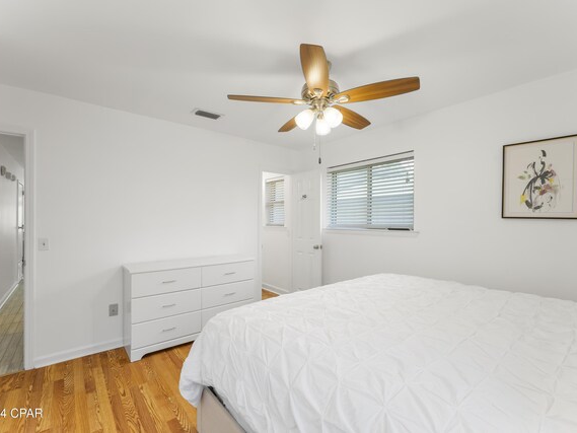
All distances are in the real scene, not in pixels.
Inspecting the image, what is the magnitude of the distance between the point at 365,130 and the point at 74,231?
319cm

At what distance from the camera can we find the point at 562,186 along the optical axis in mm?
2059

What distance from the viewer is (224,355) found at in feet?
4.40

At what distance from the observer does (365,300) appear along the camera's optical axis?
70.5 inches

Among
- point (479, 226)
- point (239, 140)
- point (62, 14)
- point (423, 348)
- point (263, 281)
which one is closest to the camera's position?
point (423, 348)

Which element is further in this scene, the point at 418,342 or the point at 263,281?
the point at 263,281

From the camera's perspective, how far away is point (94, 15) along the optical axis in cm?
152

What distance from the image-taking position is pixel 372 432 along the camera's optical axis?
0.78m

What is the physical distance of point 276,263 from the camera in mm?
4701

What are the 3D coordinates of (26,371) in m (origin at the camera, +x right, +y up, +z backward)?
(-2.12, -1.26, -2.33)

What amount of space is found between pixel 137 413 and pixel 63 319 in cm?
129

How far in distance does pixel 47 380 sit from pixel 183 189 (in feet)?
6.55

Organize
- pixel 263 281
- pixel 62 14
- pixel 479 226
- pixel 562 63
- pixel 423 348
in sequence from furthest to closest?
pixel 263 281
pixel 479 226
pixel 562 63
pixel 62 14
pixel 423 348

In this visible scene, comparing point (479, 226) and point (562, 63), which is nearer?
point (562, 63)

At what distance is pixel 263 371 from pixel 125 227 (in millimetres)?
2371

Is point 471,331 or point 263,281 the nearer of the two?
point 471,331

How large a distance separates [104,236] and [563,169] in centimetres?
391

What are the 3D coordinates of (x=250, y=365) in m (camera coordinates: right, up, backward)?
(-0.16, -0.63, -1.19)

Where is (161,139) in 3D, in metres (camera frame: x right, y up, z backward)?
(-1.37, 0.83, -3.08)

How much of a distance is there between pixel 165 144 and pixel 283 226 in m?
2.21

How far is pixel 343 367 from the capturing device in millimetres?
992

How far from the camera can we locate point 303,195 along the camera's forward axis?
13.2ft

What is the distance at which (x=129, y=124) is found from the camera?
2.88 m
